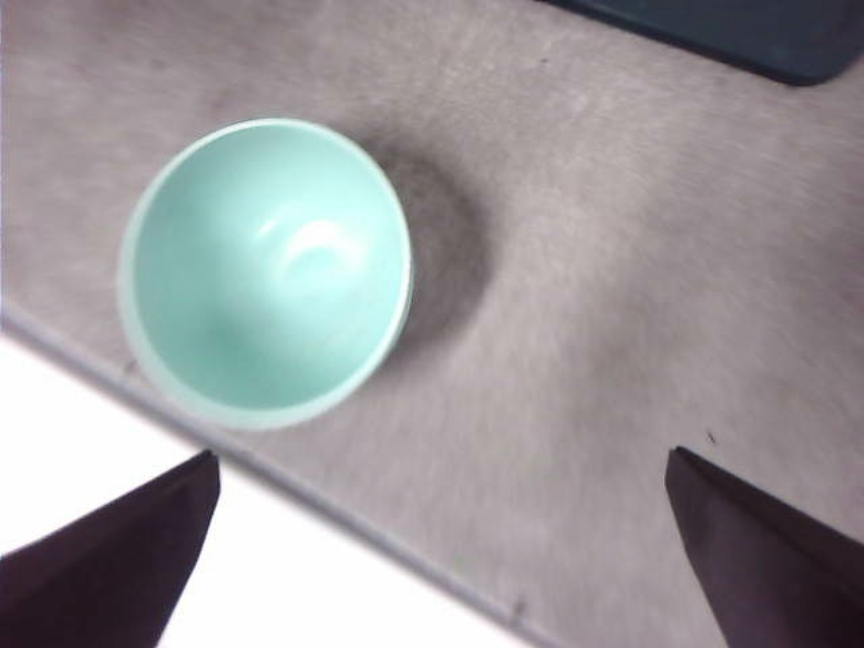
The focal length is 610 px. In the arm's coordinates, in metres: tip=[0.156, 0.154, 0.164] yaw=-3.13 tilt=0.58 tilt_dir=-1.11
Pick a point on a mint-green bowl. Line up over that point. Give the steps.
Mint-green bowl: at (265, 277)
Spot straight below the gripper: (533, 441)
Offset right in the picture ~ -0.121 m
Offset up in the picture ~ 0.072 m
Picture right, in the arm's axes = (cos(yaw), sin(yaw)) = (cos(-3.13), sin(-3.13)) = (-1.000, -0.012)
Picture up, in the arm's axes = (-sin(yaw), cos(yaw)) = (0.012, -1.000)
Move = offset right * picture right + offset up * picture up = -0.121 * (-1.000, -0.012) + 0.072 * (0.012, -1.000) = (0.122, -0.071) m
New position = tip + move = (0.156, 0.154) + (0.122, -0.071) = (0.278, 0.083) m
Distance to move = sqrt(0.122**2 + (-0.071)**2) = 0.141 m
Already lined up (within 0.02 m)? 0.141 >= 0.02, so no
